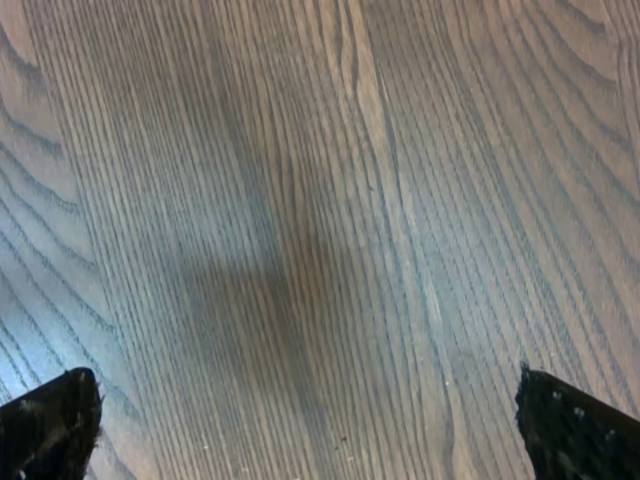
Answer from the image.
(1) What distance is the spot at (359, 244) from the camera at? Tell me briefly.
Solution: The spot at (359, 244) sits 22.8 centimeters from the camera.
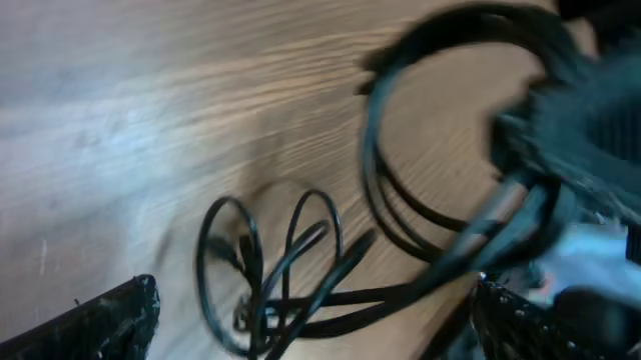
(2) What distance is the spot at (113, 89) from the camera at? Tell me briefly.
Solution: The spot at (113, 89) sits 22.2 centimeters from the camera.
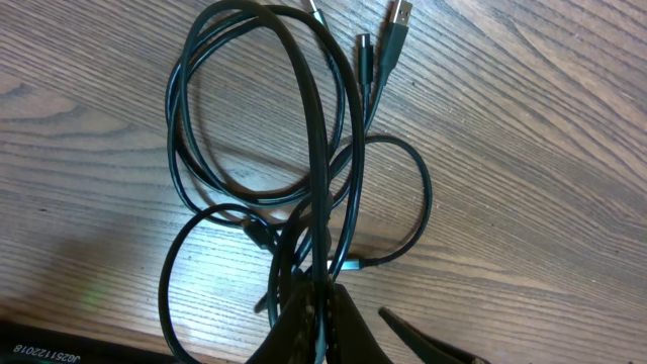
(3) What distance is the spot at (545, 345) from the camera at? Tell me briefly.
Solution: The spot at (545, 345) sits 35.5 centimeters from the camera.
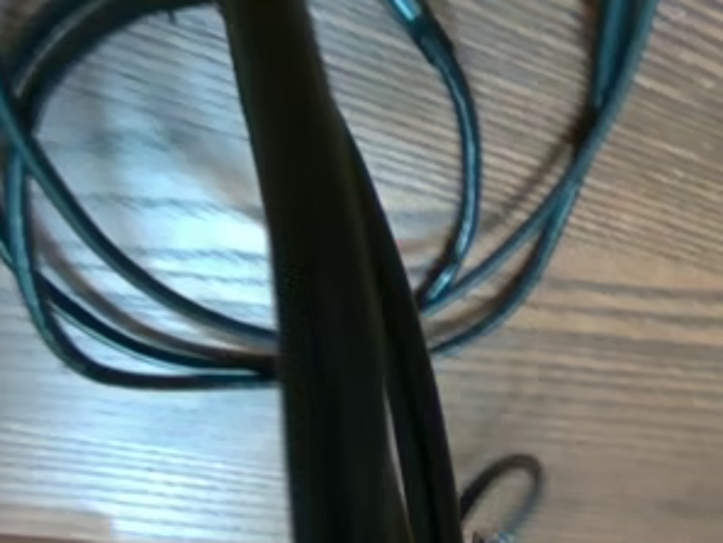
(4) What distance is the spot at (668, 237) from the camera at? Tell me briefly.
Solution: The spot at (668, 237) sits 22.0 centimeters from the camera.
